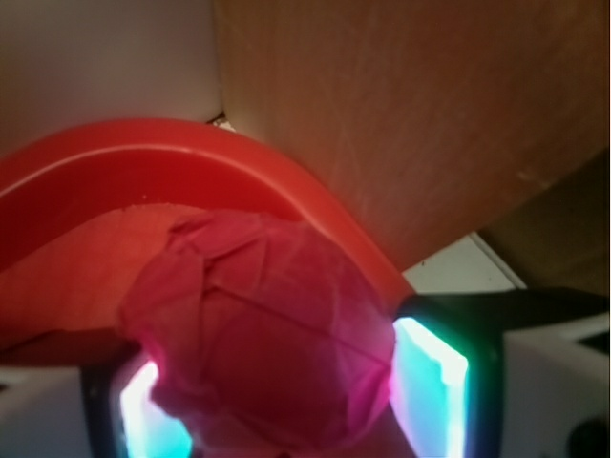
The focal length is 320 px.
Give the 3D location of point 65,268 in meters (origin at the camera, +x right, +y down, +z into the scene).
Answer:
(-0.059, 0.009, 0.079)

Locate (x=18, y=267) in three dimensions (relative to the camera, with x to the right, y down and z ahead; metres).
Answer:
(-0.072, 0.009, 0.078)

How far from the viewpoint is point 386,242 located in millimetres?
69

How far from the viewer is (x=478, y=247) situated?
100 mm

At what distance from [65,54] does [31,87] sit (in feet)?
0.036

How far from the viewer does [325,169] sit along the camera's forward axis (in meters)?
0.074

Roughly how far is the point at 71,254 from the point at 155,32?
61 mm

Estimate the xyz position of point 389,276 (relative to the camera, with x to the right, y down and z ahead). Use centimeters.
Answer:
(2.2, 0.9, 6.8)

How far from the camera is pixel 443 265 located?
96mm

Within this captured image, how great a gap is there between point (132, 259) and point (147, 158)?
27mm

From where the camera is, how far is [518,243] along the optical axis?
9.2 centimetres

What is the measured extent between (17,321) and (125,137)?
54mm

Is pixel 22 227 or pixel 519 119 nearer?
pixel 519 119

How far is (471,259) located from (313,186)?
0.059 meters

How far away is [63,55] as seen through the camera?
0.217 feet

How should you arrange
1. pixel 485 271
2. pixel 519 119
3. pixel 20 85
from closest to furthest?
pixel 519 119 < pixel 20 85 < pixel 485 271

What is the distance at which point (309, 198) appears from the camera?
7.6cm

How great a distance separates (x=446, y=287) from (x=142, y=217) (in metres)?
0.091

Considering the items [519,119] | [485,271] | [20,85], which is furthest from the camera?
[485,271]

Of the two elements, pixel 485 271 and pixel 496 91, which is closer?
pixel 496 91

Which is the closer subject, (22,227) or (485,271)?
(22,227)

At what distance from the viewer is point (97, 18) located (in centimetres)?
6.5

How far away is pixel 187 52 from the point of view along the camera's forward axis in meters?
0.084
